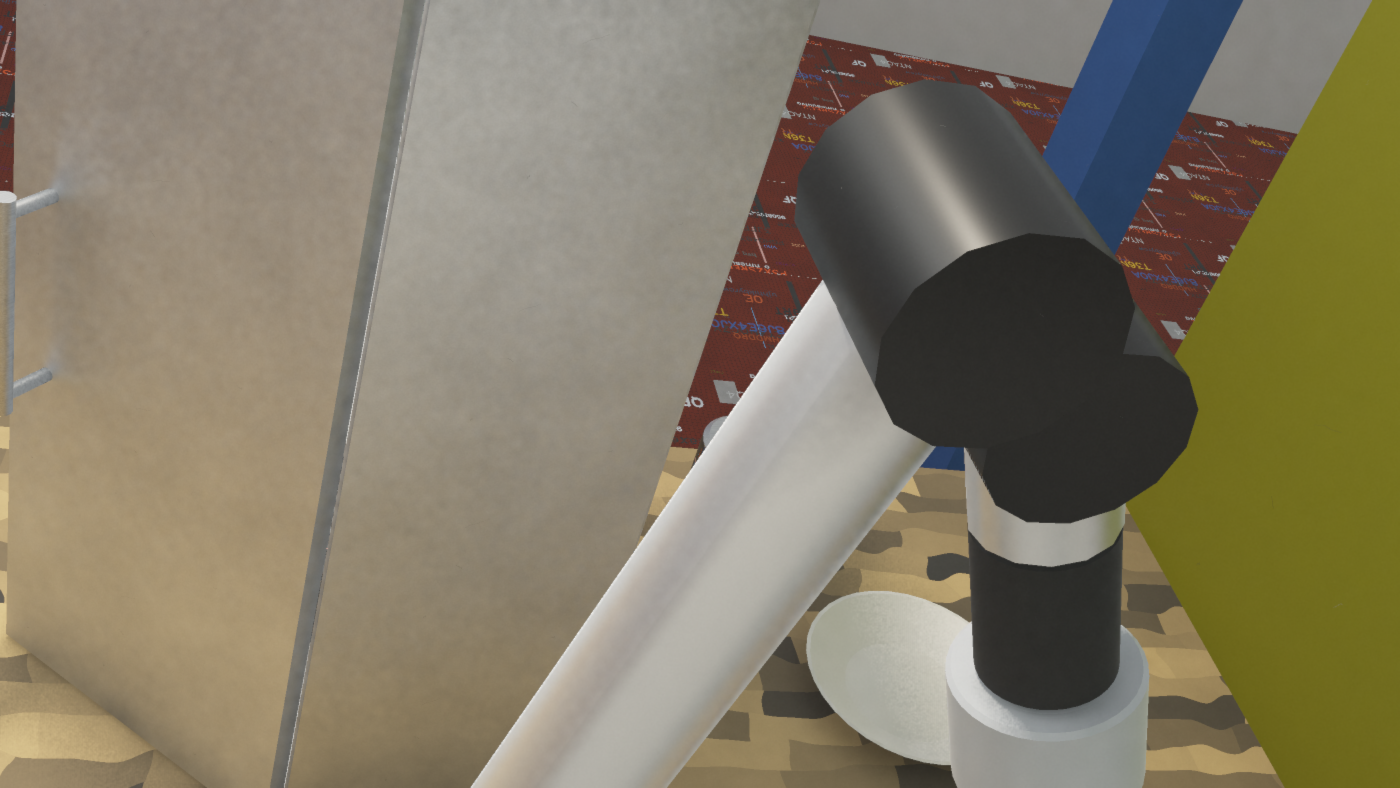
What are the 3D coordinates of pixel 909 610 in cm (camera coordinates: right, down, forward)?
(16.5, 17.0, 126.2)

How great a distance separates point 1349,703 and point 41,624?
91.6cm

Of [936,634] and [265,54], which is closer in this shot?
[265,54]

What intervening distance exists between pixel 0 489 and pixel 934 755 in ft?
2.263

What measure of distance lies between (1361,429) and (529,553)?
2.208ft

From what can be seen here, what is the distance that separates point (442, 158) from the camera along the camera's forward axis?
70.7cm

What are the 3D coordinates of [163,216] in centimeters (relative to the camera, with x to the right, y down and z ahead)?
(-26.2, -8.7, 78.3)

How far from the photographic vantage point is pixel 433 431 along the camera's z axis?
31.78 inches

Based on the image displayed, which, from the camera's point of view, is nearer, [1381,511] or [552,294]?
[552,294]

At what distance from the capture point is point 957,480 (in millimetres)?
1447

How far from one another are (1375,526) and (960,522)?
349 millimetres

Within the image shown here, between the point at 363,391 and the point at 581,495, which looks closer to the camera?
the point at 363,391

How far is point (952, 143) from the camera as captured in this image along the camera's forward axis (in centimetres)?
47.0

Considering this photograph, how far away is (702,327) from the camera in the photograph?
808mm

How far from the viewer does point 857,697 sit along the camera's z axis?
119.3 centimetres

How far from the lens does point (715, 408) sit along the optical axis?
281.1 centimetres

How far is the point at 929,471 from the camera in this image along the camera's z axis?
1446 millimetres

